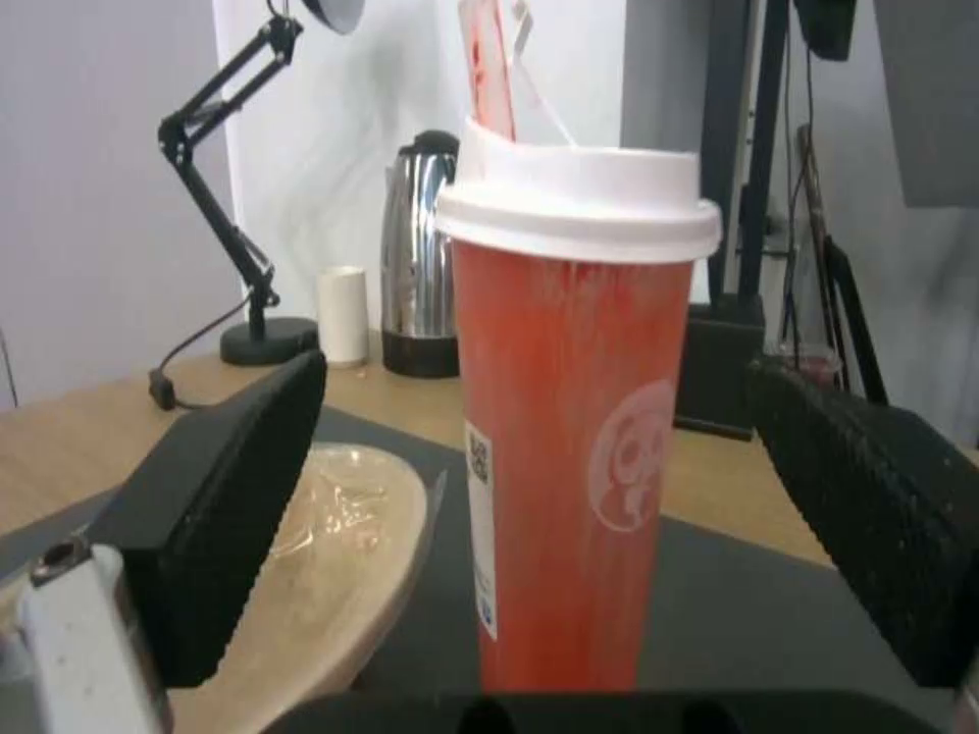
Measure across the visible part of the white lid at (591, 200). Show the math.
Real size ≈ 7.7 cm
Opposite edges: (455, 179), (719, 221)
Size in pixels = √((719 − 455)² + (221 − 179)²) = 267 px
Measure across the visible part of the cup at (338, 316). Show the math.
Real size ≈ 6.5 cm
Opposite edges: (318, 318), (366, 315)
Size in pixels = √((366 − 318)² + (318 − 315)²) = 48 px
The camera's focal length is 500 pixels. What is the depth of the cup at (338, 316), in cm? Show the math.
Depth = focal length × real size / size in pixels = 500 × 6.5 / 48 = 67.7 cm
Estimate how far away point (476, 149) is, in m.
0.146
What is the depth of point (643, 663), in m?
0.261
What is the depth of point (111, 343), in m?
0.951
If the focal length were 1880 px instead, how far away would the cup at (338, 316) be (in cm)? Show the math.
Depth = focal length × real size / size in pixels = 1880 × 6.5 / 48 = 254.6 cm
